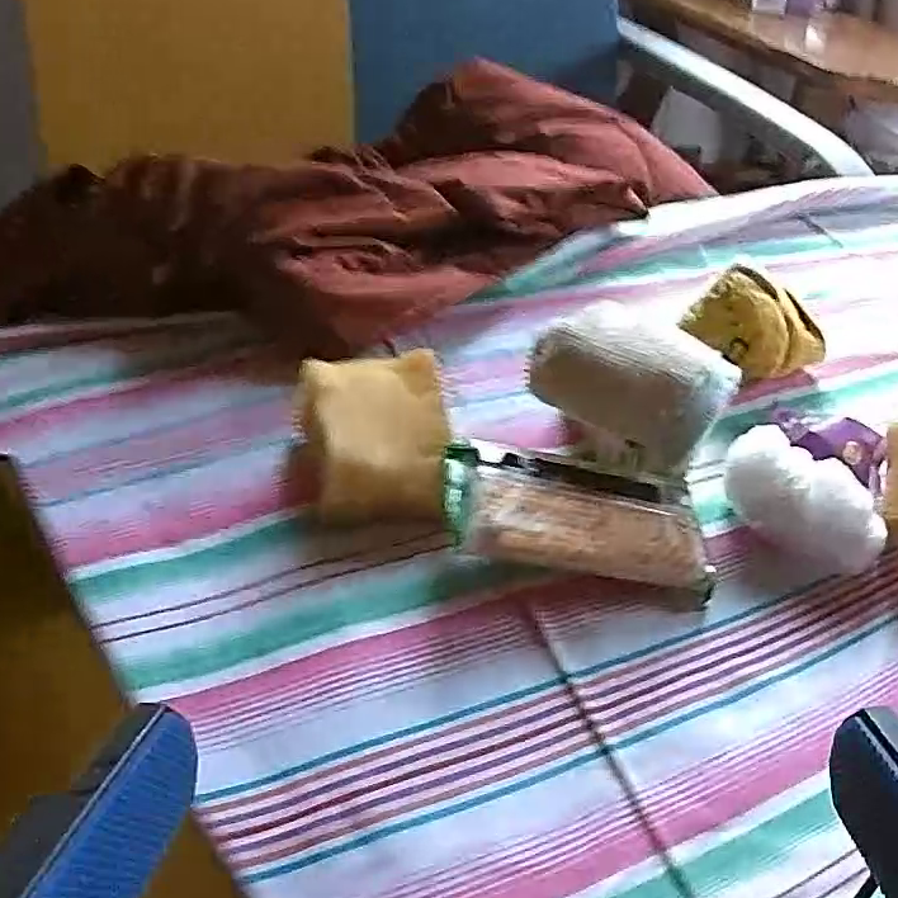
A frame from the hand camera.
In which direction, left or right, would the white fluffy ball need to slide to be horizontally centred in this wrist-camera image?
[A] left
[B] right
Answer:
A
From the camera's view, to reach the dark red cloth at pixel x=326, y=218, which way must the white fluffy ball travel horizontally?
[A] left
[B] right
Answer:
A
Is the white fluffy ball narrow enough to fit between gripper fingers opened all the way to 0.06 m?
[A] No
[B] Yes
Answer:
B
Where is the dark red cloth at pixel x=326, y=218 vertically in the frame compared to the white fluffy ball, up or down?
[A] down
[B] up
Answer:
B
